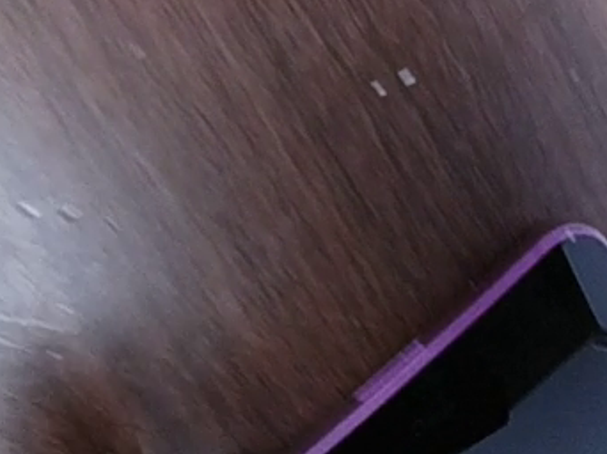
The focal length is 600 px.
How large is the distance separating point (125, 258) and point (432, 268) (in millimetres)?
57

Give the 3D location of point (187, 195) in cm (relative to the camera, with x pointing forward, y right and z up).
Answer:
(10.5, -2.0, 0.5)

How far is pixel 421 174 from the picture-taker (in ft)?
0.365

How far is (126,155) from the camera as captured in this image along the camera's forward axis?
0.334 feet

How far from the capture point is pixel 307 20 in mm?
105

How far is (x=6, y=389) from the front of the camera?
10.2cm

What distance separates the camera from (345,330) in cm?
11.2

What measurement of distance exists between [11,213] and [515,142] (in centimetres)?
9.7

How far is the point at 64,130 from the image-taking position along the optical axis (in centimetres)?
10.0

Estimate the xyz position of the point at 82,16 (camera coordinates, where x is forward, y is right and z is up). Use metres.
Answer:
(0.098, -0.040, 0.037)

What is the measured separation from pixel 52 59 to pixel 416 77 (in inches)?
2.63

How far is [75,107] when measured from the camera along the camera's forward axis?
0.327 ft

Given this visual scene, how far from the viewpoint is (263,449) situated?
11.2 cm

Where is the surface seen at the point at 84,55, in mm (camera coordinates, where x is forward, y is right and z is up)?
(99, -39, 30)

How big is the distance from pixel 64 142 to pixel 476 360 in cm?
8.9

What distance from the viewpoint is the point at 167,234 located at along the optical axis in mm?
105

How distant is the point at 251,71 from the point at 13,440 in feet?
0.273
